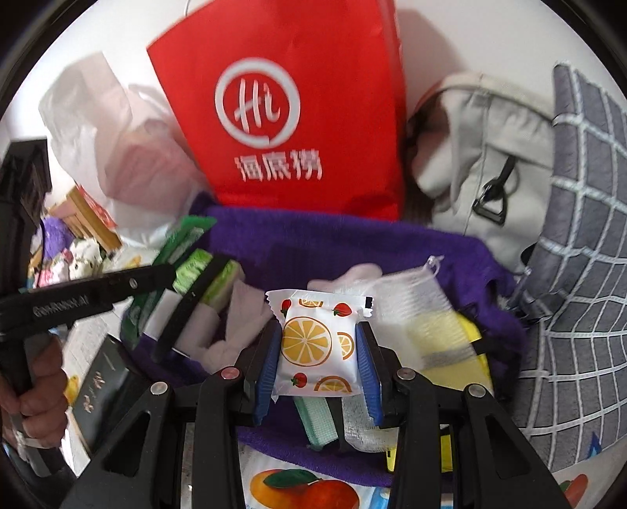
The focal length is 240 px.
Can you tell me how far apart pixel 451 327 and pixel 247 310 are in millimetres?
167

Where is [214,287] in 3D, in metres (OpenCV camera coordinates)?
(-0.100, 0.020, 0.216)

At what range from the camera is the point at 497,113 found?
118 millimetres

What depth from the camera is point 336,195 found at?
222mm

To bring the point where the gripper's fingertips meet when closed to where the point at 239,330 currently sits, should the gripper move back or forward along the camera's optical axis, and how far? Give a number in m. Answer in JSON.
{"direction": "forward", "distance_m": 0.067}

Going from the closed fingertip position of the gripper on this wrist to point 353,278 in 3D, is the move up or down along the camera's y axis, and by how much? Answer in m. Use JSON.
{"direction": "up", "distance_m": 0.028}

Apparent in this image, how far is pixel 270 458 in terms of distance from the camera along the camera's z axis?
140 mm

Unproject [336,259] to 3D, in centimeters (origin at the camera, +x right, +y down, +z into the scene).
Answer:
(1.7, -0.7, 23.8)

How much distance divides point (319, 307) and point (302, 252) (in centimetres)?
12.5

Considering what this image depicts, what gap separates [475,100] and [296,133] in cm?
15.1

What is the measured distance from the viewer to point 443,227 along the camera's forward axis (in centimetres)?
21.8

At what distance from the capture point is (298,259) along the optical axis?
0.813 feet

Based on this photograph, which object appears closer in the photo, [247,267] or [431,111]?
[431,111]

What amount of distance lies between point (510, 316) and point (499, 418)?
120mm

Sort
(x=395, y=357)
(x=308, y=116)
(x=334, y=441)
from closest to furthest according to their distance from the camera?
(x=395, y=357) → (x=334, y=441) → (x=308, y=116)

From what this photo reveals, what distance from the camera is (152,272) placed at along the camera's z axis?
135 mm

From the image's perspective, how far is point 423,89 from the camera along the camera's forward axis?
0.663ft

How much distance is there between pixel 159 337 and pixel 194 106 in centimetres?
22.5

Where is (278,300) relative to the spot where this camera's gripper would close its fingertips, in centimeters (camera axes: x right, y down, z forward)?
(-2.4, -1.7, 0.8)

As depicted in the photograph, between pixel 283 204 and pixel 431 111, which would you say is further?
pixel 283 204

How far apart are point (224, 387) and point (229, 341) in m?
0.131

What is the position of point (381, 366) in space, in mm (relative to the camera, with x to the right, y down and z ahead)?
(23, 37, 81)

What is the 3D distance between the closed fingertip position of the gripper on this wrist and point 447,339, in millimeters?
80

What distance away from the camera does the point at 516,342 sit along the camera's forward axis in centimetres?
12.2

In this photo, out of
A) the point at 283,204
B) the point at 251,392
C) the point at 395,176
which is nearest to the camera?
the point at 251,392

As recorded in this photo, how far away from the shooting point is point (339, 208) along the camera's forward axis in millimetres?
233

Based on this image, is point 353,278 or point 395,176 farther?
point 395,176
